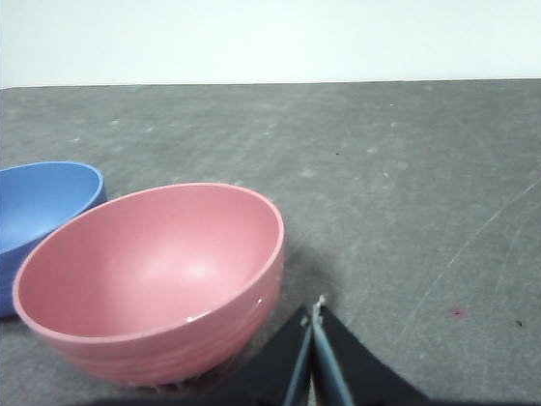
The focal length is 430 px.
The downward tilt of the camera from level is 30 deg.
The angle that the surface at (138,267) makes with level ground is 46 deg.
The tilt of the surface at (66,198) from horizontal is 64 deg.
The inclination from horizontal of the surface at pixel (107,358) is 83 deg.
